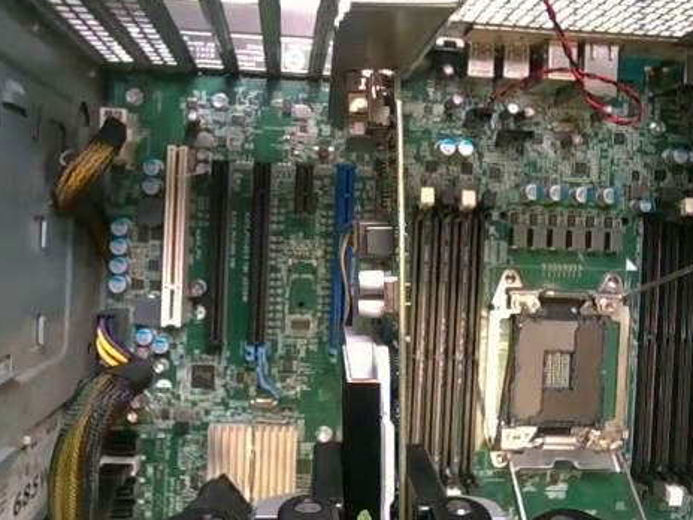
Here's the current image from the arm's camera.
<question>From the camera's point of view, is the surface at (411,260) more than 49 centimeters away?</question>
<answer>No</answer>
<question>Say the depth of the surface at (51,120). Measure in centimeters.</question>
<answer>Approx. 23.1 centimeters</answer>
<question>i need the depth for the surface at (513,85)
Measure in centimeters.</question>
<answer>Approx. 27.1 centimeters</answer>
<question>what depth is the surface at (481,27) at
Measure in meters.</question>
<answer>Approx. 0.267 meters</answer>
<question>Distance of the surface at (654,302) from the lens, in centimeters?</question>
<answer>Approx. 31.5 centimeters</answer>
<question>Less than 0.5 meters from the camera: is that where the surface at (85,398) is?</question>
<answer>Yes</answer>
